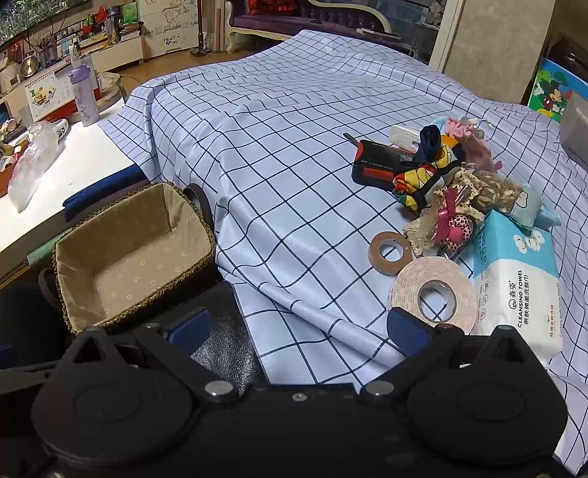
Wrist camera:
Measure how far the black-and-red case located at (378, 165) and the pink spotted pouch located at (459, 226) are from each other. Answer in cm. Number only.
11.7
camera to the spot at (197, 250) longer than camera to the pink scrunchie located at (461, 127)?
Yep
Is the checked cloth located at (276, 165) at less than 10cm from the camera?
Nope
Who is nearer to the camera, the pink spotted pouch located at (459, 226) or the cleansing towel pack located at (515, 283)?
cleansing towel pack
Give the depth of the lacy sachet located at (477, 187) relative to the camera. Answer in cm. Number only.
24.9
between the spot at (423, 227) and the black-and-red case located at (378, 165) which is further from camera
black-and-red case located at (378, 165)
